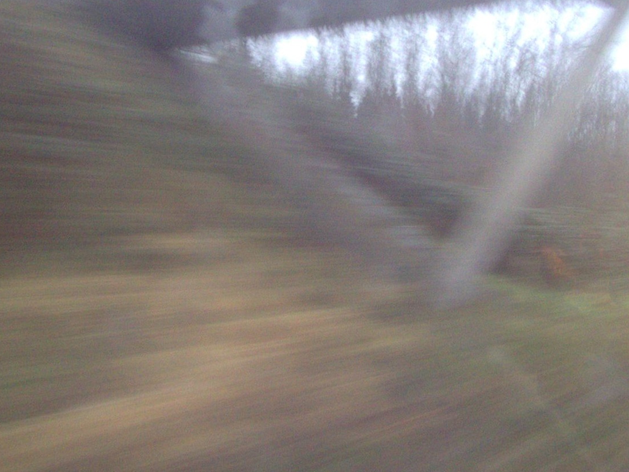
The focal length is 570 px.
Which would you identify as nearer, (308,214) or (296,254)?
(296,254)

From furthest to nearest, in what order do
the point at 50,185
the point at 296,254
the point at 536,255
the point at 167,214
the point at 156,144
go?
the point at 536,255 > the point at 156,144 > the point at 296,254 > the point at 167,214 > the point at 50,185

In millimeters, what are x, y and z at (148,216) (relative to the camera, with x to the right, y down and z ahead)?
(-1762, -201, 6003)

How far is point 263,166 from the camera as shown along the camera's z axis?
27.6ft

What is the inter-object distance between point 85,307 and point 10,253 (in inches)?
39.8

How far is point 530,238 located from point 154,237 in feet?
31.3

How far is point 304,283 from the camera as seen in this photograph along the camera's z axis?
6.21 m

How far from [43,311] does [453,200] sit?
10.9m

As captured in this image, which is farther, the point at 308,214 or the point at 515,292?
the point at 515,292

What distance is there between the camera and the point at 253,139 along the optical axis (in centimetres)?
964

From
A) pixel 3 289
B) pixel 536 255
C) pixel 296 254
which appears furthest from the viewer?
pixel 536 255

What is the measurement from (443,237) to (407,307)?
684 cm

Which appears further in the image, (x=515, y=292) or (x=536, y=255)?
(x=536, y=255)

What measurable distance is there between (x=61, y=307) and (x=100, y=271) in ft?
1.93

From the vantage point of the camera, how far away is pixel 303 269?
643 centimetres

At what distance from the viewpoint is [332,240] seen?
7506 millimetres

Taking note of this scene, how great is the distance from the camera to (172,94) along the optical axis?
8734 mm

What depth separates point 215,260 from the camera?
19.2 feet

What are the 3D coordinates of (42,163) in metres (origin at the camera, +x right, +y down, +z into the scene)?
(-3.01, -0.78, 6.27)

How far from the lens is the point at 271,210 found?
6911 millimetres

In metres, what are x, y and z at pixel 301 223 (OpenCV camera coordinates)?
(-0.17, -0.16, 7.47)

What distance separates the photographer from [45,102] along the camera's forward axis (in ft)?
22.9

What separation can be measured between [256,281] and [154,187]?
1452 millimetres
